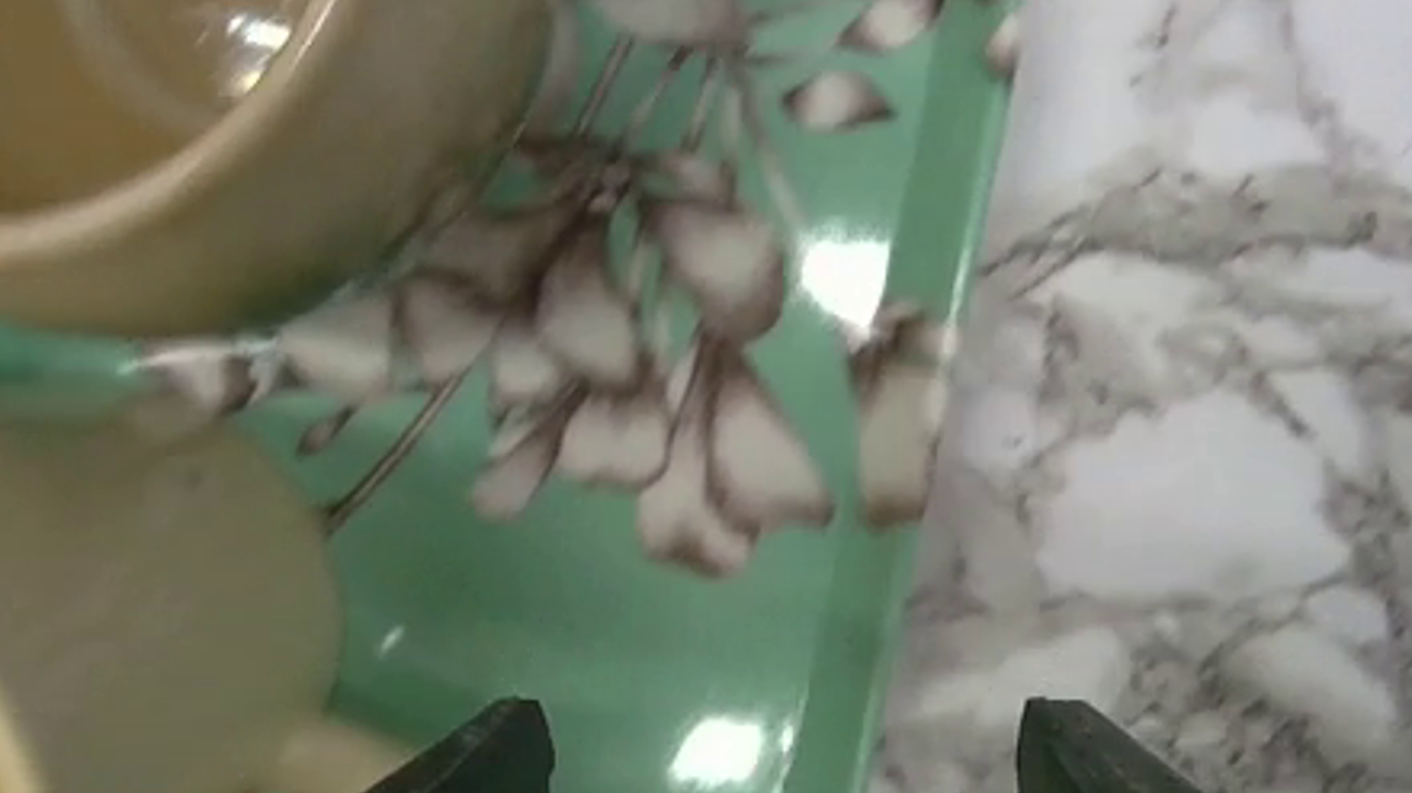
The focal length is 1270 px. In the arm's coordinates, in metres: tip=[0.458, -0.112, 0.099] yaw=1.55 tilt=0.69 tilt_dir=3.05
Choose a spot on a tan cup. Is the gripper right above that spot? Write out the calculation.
Tan cup: pixel (162, 46)
Spot straight below the gripper: (765, 584)
Offset right in the picture ≈ -0.093 m
Offset up in the picture ≈ 0.088 m
Picture right, in the arm's axes = (cos(yaw), sin(yaw)) = (cos(1.55), sin(1.55)) = (0.021, 1.000)
Picture up, in the arm's axes = (-sin(yaw), cos(yaw)) = (-1.000, 0.021)
Move = offset right × picture right + offset up × picture up = -0.093 × (0.021, 1.000) + 0.088 × (-1.000, 0.021) = (-0.090, -0.091) m
Target = tip + move = (0.458, -0.112) + (-0.090, -0.091) = (0.368, -0.203) m
Length of the move = √((-0.090)² + (-0.091)²) = 0.128 m
Lined up (within 0.02 m)? 0.128 ≥ 0.02, so no
